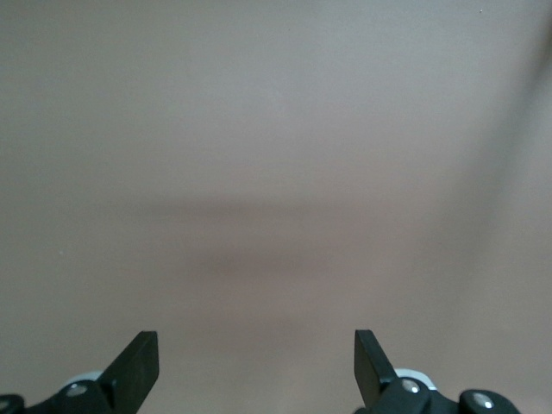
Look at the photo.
The camera is separated from the point at (130, 372) by 12.3cm.
In the comparison between the point at (465, 332) and the point at (28, 70), the closer to the camera is the point at (28, 70).
The straight-line distance between the point at (382, 20) and the point at (166, 113) is 35.8cm.
The camera is separated from the point at (164, 153) by 52.5cm.
In camera coordinates, the point at (382, 20) has a depth of 50.3cm.
The z-distance from the camera to the point at (198, 38) is 49.2cm.
